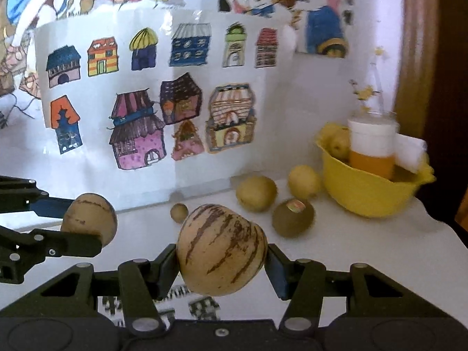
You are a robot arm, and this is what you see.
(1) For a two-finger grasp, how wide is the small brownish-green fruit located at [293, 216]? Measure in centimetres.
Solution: 6.1
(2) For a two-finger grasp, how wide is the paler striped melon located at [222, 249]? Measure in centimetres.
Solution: 4.4
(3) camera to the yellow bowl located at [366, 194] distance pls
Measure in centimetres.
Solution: 34.0
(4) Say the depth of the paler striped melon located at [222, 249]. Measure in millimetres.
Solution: 118
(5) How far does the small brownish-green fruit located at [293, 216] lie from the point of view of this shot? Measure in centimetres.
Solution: 33.4
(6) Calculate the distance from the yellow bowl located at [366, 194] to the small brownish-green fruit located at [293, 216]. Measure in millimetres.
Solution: 122
